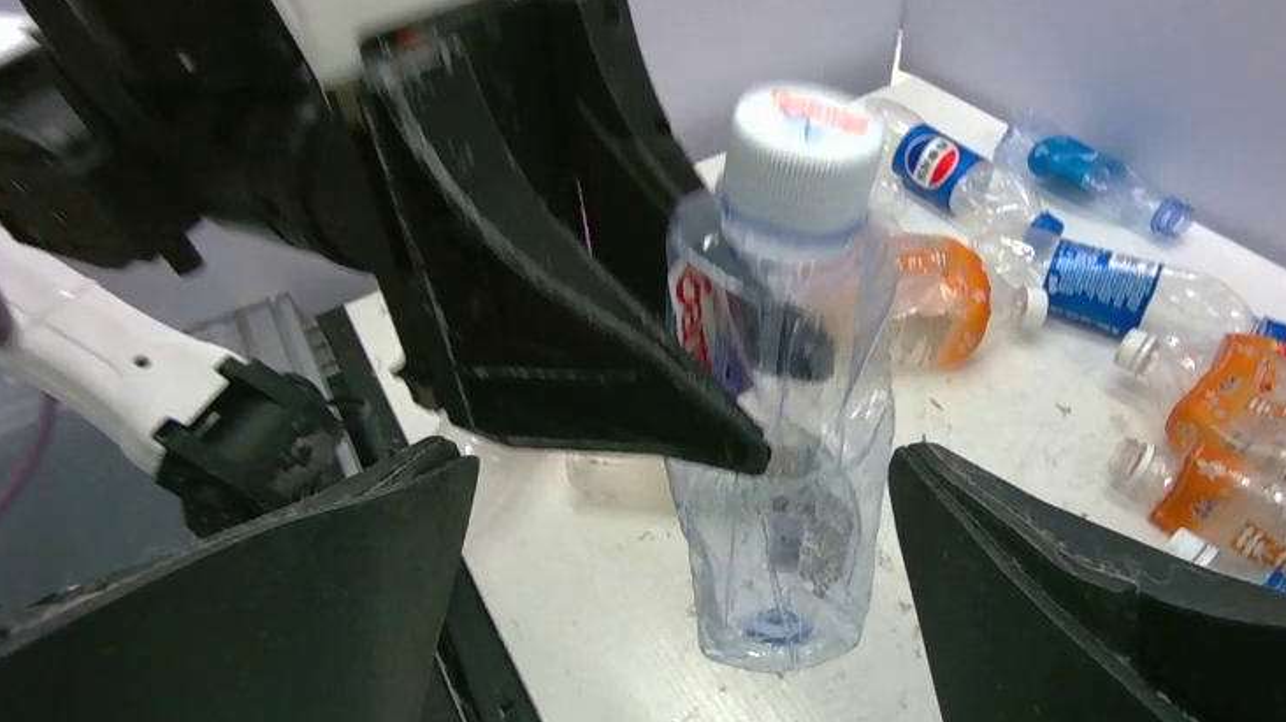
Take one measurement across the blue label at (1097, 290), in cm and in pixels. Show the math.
Real span ≈ 5.9 cm
Edge pixels: (1086, 324), (1111, 251)
Apparent span = sqrt((1111 - 1086)^2 + (324 - 251)^2) = 77 px
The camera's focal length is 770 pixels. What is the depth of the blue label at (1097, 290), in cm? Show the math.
Depth = focal length * real span / apparent span = 770 * 5.9 / 77 = 59.0 cm
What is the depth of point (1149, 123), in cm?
70.7
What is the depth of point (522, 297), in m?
0.176
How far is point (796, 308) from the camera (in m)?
0.160
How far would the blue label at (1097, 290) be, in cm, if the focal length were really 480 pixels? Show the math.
Depth = focal length * real span / apparent span = 480 * 5.9 / 77 = 36.8 cm
